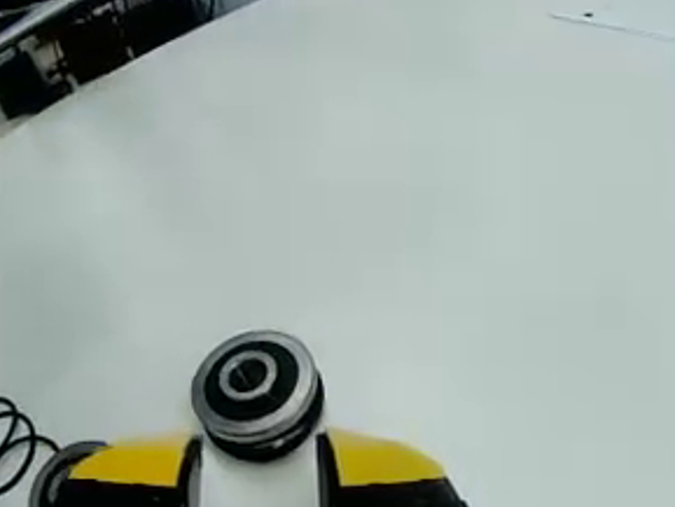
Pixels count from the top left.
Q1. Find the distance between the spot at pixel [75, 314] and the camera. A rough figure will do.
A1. Somewhere near 22 cm.

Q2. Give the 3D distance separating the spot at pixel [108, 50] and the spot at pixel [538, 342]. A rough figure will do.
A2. They're about 377 cm apart.

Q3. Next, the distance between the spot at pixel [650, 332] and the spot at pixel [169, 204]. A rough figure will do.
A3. Best guess: 25 cm.

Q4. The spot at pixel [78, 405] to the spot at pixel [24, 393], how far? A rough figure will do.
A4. About 3 cm apart.

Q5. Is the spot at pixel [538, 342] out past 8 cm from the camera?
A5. yes

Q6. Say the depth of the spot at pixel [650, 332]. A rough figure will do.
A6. Roughly 15 cm.

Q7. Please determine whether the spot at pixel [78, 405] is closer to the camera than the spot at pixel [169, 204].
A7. yes

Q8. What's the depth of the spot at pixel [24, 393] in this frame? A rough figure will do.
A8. 18 cm, roughly.

